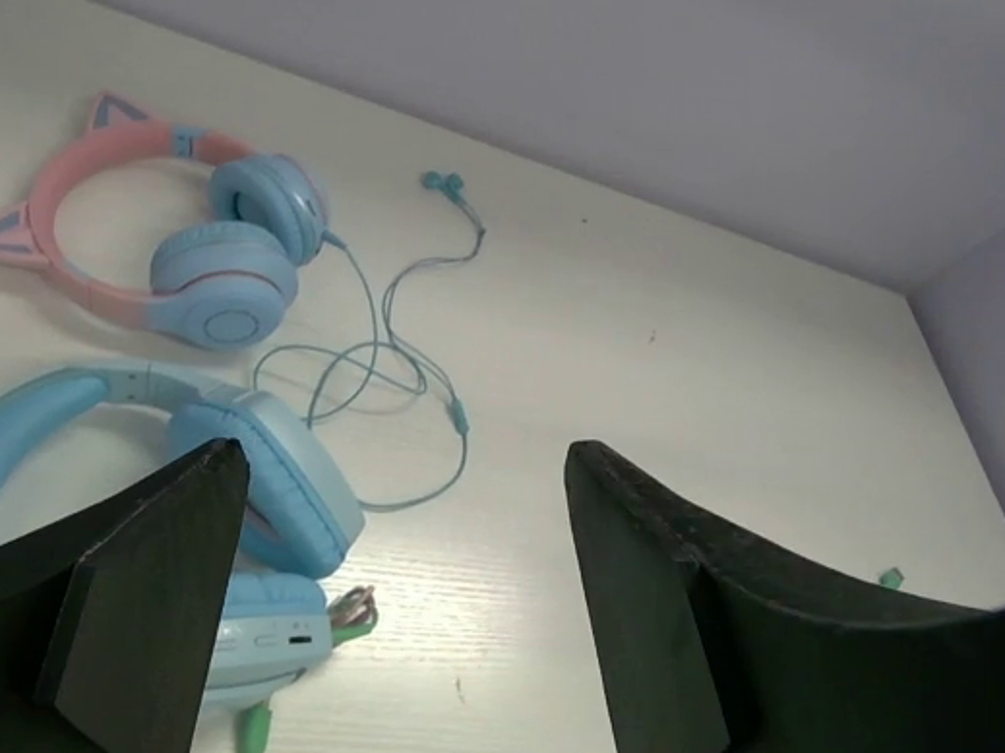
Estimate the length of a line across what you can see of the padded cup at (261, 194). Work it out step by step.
Physical size ≈ 8.0 cm
Edge pixels: (219, 169), (323, 230)
Size in the image = sqrt((323 - 219)^2 + (230 - 169)^2) = 121 px
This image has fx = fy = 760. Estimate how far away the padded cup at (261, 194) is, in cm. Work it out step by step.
Depth = focal length * physical size / size in the image = 760 * 8.0 / 121 = 50.2 cm
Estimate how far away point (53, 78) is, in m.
0.55
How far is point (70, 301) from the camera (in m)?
0.47
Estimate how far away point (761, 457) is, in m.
0.68
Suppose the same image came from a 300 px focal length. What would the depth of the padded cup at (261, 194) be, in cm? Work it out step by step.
Depth = focal length * physical size / size in the image = 300 * 8.0 / 121 = 19.8 cm
